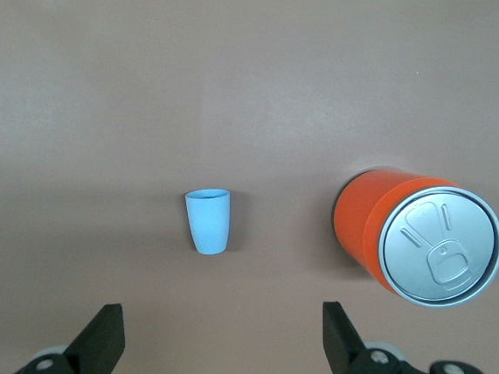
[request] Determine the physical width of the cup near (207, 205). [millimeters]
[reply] About 72 mm.
